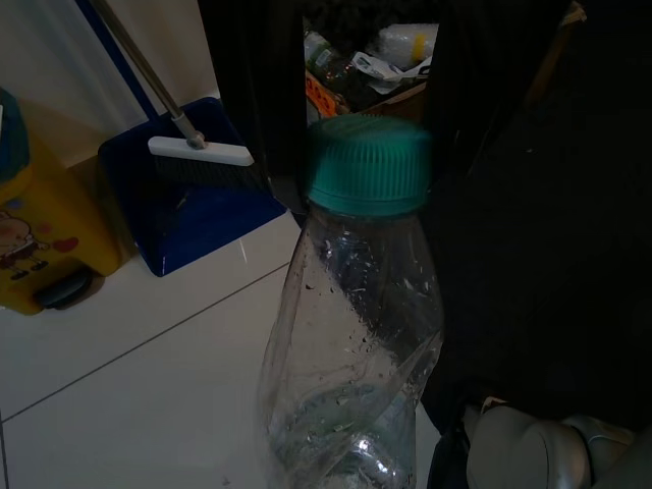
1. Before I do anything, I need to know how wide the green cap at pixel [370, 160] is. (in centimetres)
2.6 centimetres
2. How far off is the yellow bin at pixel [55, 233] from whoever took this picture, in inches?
23.2 inches
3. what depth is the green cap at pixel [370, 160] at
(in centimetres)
7.9 centimetres
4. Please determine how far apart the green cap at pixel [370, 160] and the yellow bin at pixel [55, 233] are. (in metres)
0.653 metres
